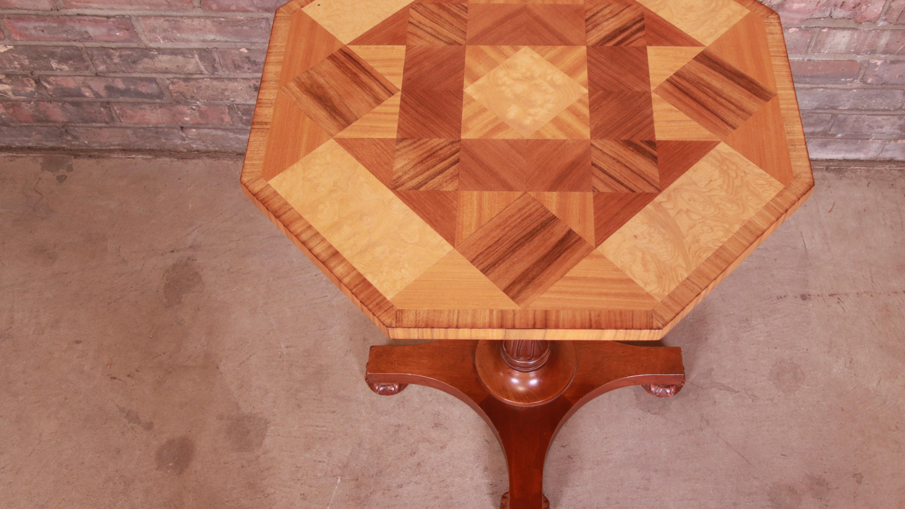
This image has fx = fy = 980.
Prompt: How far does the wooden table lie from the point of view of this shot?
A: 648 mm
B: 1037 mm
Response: B

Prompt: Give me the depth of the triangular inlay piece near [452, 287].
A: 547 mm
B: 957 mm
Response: B

